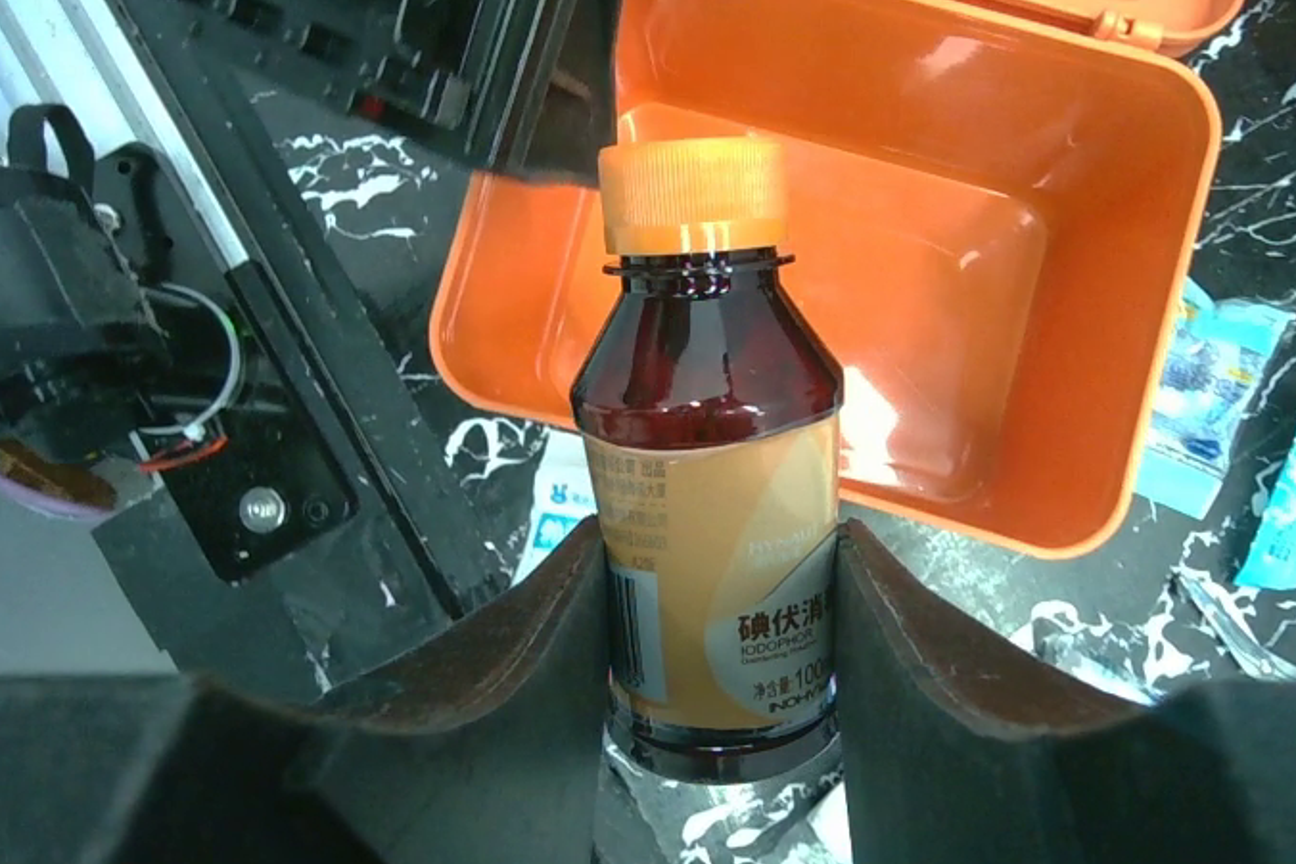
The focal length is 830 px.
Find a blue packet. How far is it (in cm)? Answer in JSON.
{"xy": [1227, 332], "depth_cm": 35.6}
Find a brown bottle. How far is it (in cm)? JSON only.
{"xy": [708, 380], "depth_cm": 11.6}
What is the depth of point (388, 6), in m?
0.150
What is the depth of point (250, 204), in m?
0.382
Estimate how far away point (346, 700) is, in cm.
7.0
